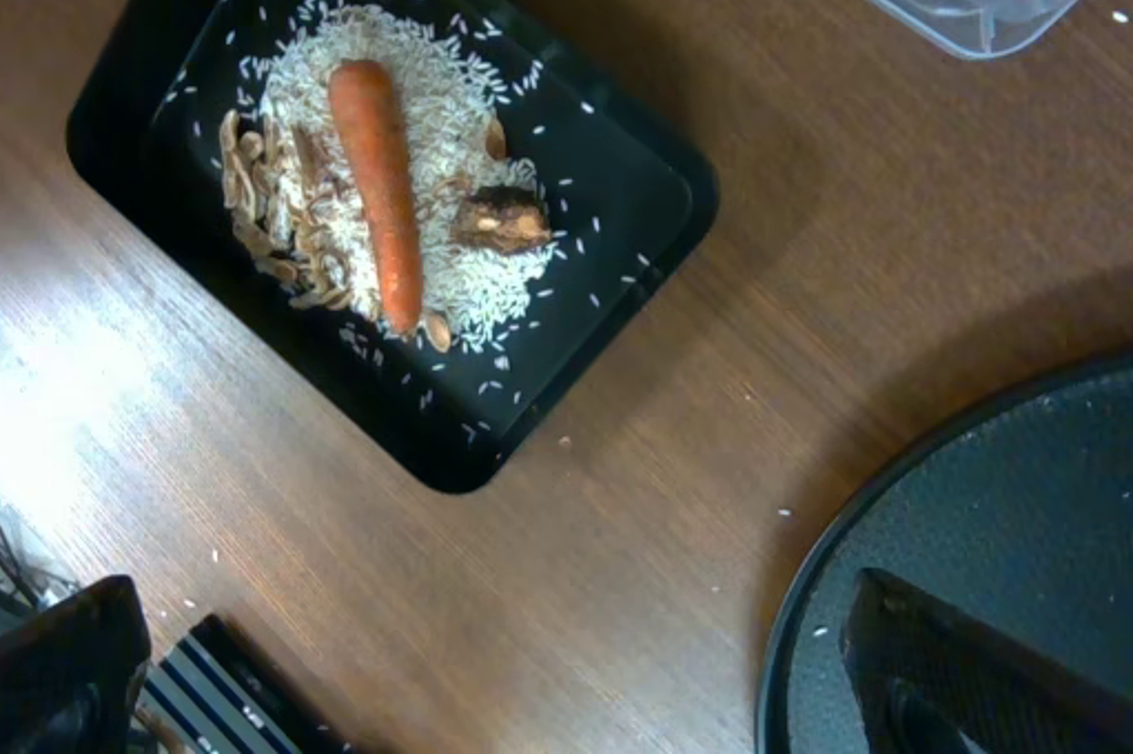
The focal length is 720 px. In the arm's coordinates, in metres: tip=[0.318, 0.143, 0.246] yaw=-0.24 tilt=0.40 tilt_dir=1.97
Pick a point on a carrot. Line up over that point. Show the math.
Carrot: pixel (362, 98)
Spot straight below the gripper: (632, 357)
Error right in the picture: about -0.119 m
Error up in the picture: about 0.115 m
Picture right, in the arm's axes = (cos(yaw), sin(yaw)) = (cos(-0.24), sin(-0.24)) = (0.971, -0.238)
Picture up, in the arm's axes = (-sin(yaw), cos(yaw)) = (0.238, 0.971)
Move = error right * picture right + error up * picture up = -0.119 * (0.971, -0.238) + 0.115 * (0.238, 0.971) = (-0.088, 0.140) m
New position = tip + move = (0.318, 0.143) + (-0.088, 0.140) = (0.230, 0.283) m
Distance to move = sqrt((-0.088)^2 + 0.140^2) = 0.165 m
Lined up to begin with (within 0.02 m)? 0.165 >= 0.02, so no
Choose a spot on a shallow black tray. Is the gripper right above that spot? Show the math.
Shallow black tray: pixel (167, 80)
Spot straight below the gripper: (632, 357)
Error right in the picture: about -0.240 m
Error up in the picture: about 0.135 m
Picture right, in the arm's axes = (cos(yaw), sin(yaw)) = (cos(-0.24), sin(-0.24)) = (0.971, -0.238)
Picture up, in the arm's axes = (-sin(yaw), cos(yaw)) = (0.238, 0.971)
Move = error right * picture right + error up * picture up = -0.240 * (0.971, -0.238) + 0.135 * (0.238, 0.971) = (-0.201, 0.188) m
New position = tip + move = (0.318, 0.143) + (-0.201, 0.188) = (0.117, 0.331) m
Distance to move = sqrt((-0.201)^2 + 0.188^2) = 0.275 m
Lined up (within 0.02 m)? 0.275 >= 0.02, so no
